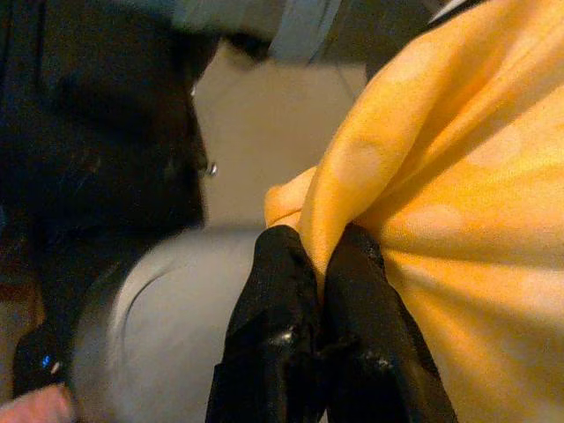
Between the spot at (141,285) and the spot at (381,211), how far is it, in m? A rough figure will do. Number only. 0.11
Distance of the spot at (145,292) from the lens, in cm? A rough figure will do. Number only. 15
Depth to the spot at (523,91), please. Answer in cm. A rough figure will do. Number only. 8
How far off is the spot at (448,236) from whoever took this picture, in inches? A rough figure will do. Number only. 3
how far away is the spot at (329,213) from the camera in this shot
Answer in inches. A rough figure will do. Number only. 3
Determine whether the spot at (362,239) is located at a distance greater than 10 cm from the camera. No
